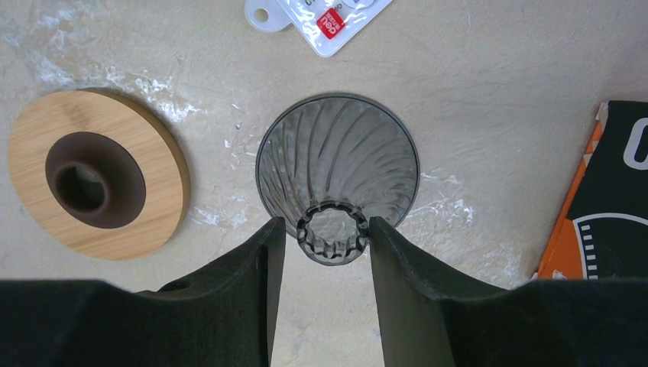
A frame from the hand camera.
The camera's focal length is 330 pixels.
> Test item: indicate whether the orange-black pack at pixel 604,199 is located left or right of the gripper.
right
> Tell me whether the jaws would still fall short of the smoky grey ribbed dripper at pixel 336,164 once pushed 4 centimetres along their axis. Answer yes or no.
yes
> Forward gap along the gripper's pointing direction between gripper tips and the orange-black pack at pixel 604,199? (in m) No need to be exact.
approx. 0.03 metres
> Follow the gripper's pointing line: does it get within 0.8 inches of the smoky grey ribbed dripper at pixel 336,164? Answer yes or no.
no
